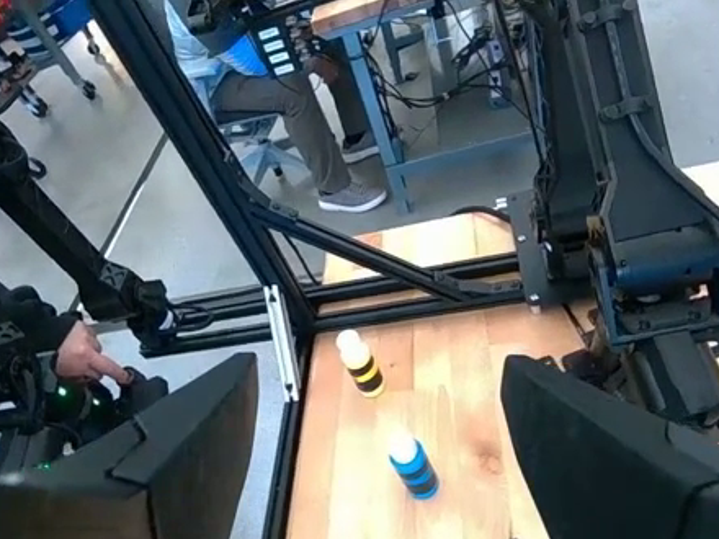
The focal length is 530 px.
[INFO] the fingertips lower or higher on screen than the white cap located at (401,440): higher
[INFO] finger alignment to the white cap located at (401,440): right: 50 mm; down: 251 mm
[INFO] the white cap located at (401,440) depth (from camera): 493 mm
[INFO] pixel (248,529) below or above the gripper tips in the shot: below
